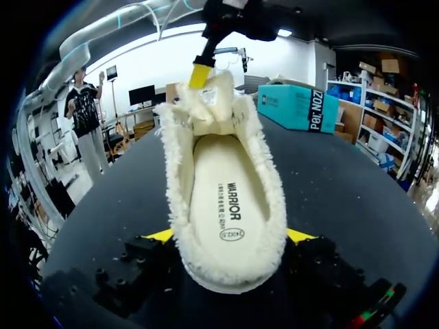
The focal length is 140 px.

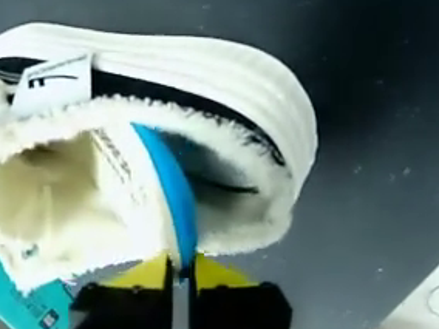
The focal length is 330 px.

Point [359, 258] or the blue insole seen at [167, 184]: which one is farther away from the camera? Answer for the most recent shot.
point [359, 258]

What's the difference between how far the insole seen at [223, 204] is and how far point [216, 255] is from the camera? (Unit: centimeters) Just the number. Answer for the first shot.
3.3

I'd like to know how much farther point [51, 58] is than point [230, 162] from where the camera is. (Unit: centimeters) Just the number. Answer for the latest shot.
3.3

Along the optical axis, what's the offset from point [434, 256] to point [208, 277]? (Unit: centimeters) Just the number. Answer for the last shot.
-5.4

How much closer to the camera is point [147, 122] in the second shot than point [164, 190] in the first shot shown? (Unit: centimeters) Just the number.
7.3

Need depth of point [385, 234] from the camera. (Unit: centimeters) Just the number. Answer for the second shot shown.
15.2

